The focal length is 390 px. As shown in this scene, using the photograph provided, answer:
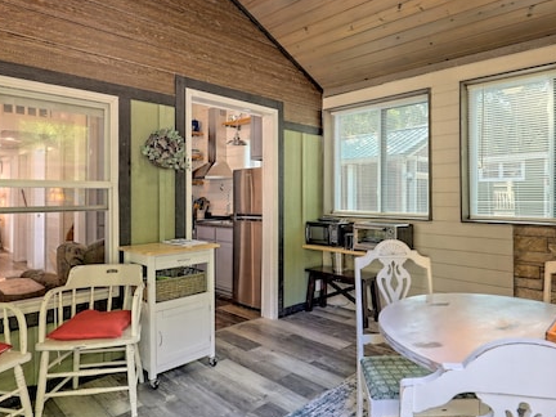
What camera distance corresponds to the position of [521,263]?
10.5 feet

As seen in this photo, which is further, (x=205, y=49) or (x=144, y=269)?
(x=205, y=49)

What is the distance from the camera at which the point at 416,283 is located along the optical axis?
392 cm

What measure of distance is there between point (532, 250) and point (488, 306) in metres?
1.53

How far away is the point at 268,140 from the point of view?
165 inches

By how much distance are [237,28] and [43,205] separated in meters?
2.38

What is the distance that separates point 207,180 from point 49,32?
12.6ft

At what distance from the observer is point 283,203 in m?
4.29

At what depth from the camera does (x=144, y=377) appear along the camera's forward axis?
2.93 meters

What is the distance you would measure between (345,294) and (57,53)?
11.0ft

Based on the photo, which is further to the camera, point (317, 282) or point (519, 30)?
point (317, 282)

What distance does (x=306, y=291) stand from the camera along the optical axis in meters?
4.54

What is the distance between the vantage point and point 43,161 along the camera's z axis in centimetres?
278

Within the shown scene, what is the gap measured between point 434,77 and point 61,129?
324cm

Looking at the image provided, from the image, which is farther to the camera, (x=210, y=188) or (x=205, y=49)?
(x=210, y=188)

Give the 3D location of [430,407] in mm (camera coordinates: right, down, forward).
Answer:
(346, 447, 892)

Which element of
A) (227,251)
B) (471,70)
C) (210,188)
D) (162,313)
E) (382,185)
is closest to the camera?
(162,313)

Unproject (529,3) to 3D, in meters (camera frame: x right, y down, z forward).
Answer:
(1.87, -1.53, 2.79)

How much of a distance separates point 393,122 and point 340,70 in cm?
82

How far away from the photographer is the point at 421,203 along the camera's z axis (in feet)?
12.9

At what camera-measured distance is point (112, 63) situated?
296 cm

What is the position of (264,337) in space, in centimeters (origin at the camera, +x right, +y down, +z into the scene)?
(-12, 119, 369)

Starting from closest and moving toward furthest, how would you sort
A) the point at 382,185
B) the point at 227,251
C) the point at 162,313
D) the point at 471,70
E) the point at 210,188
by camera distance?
the point at 162,313 → the point at 471,70 → the point at 382,185 → the point at 227,251 → the point at 210,188
